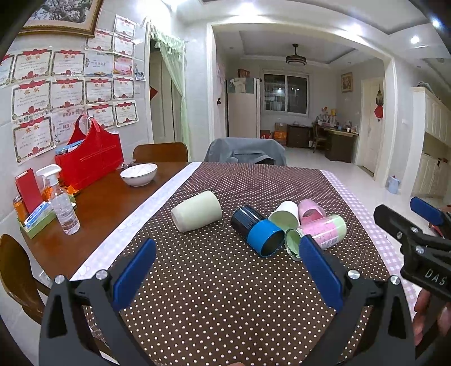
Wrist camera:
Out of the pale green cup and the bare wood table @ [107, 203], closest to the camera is the pale green cup.
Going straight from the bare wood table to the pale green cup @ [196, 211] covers 390 millimetres.
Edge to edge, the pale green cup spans 74 millimetres.
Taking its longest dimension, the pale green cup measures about 112 millimetres.
